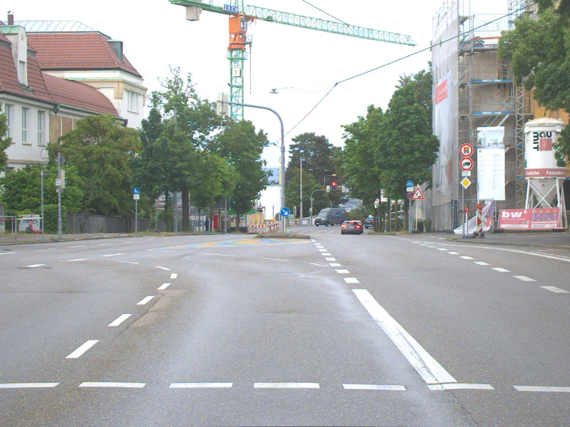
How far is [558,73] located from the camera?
46.5 m

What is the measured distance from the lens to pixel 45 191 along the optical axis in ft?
223

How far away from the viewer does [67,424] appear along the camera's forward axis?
8.10m

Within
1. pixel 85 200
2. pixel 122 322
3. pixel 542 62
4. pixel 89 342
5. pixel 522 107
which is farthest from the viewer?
pixel 522 107

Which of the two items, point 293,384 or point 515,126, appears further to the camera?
point 515,126

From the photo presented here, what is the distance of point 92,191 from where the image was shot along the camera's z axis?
6829cm

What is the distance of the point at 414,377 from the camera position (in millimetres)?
10475

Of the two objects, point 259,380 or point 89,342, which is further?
point 89,342

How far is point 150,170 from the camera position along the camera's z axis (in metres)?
77.6

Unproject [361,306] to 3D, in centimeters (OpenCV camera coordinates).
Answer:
(109, 132, 1750)

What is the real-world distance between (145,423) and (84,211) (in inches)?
2458

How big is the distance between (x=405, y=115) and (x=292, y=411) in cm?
6837

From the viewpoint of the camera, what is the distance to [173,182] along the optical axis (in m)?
78.1

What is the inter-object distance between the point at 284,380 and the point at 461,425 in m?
2.25

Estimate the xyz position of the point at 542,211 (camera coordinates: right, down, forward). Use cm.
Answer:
(1485, -11, 7031)

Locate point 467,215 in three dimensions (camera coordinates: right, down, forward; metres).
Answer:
(11.32, 0.12, 75.36)

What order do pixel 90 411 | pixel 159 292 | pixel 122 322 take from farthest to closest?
pixel 159 292, pixel 122 322, pixel 90 411

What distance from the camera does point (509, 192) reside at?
2817 inches

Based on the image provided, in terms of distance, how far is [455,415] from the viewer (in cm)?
880

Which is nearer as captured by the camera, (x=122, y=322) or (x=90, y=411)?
(x=90, y=411)

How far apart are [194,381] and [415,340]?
12.3ft

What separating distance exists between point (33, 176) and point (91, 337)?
56.7m

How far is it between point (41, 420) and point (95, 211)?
6613cm
